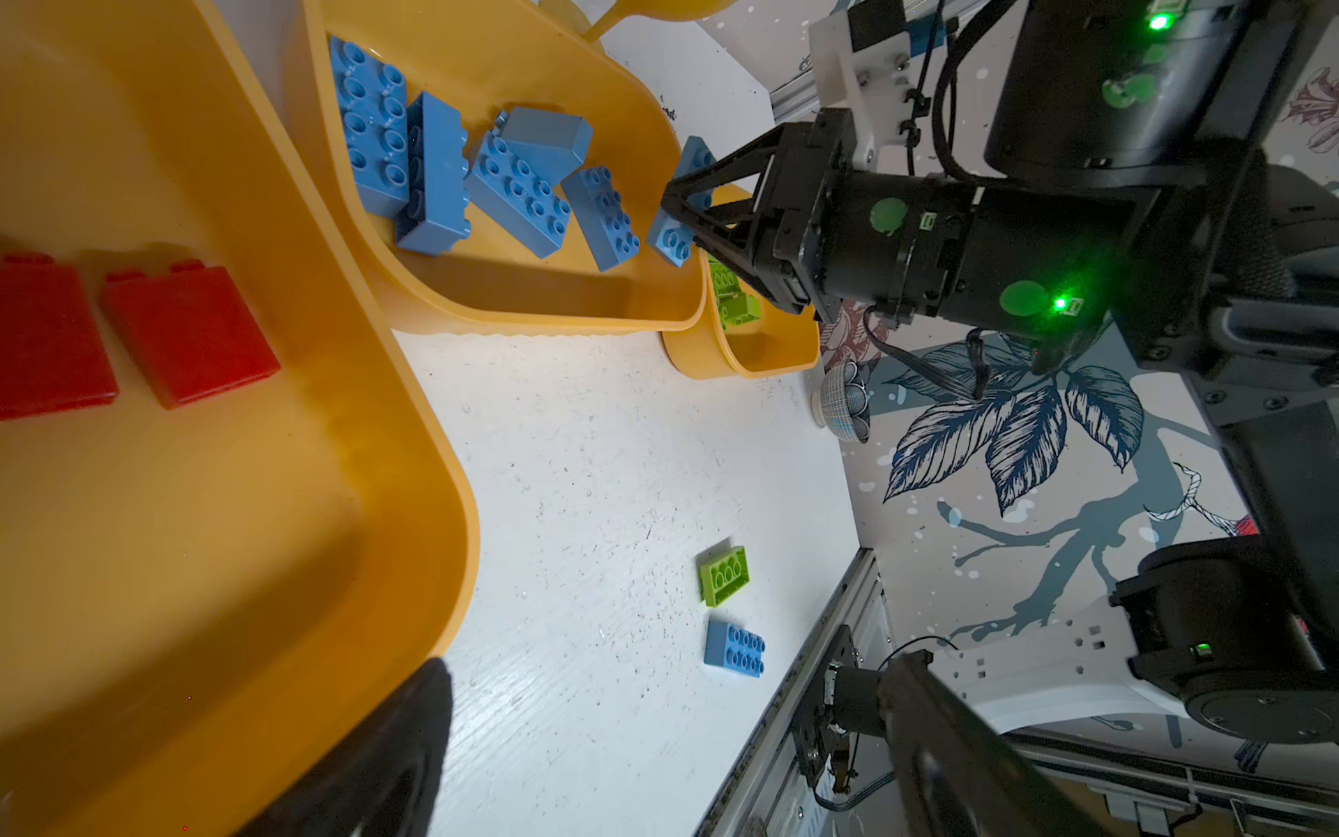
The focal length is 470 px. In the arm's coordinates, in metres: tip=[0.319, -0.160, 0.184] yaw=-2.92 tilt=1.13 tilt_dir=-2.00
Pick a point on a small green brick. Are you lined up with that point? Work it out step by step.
Small green brick: pixel (722, 577)
Where the gripper would land if lowered straight down: (368, 638)
Offset right in the image ≈ 0.290 m
Offset up in the image ≈ 0.023 m
Image right, in the arm's axes = (cos(yaw), sin(yaw)) = (cos(-2.92), sin(-2.92)) = (-0.976, -0.220)
Image up, in the arm's axes = (-sin(yaw), cos(yaw)) = (0.220, -0.976)
Move = offset right * image right + offset up * image up = 0.290 * (-0.976, -0.220) + 0.023 * (0.220, -0.976) = (-0.278, -0.086) m
Target = tip + move = (0.319, -0.160) + (-0.278, -0.086) = (0.041, -0.246) m
Distance to move = sqrt((-0.278)^2 + (-0.086)^2) = 0.291 m
Lined up (within 0.02 m)? 0.291 >= 0.02, so no
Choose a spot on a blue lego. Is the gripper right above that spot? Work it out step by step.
Blue lego: pixel (369, 82)
Where the gripper would land if lowered straight down: (368, 638)
Offset right in the image ≈ -0.041 m
Offset up in the image ≈ 0.220 m
Image right, in the arm's axes = (cos(yaw), sin(yaw)) = (cos(-2.92), sin(-2.92)) = (-0.976, -0.220)
Image up, in the arm's axes = (-sin(yaw), cos(yaw)) = (0.220, -0.976)
Move = offset right * image right + offset up * image up = -0.041 * (-0.976, -0.220) + 0.220 * (0.220, -0.976) = (0.088, -0.206) m
Target = tip + move = (0.319, -0.160) + (0.088, -0.206) = (0.407, -0.366) m
Distance to move = sqrt(0.088^2 + (-0.206)^2) = 0.224 m
Lined up (within 0.02 m)? 0.224 >= 0.02, so no
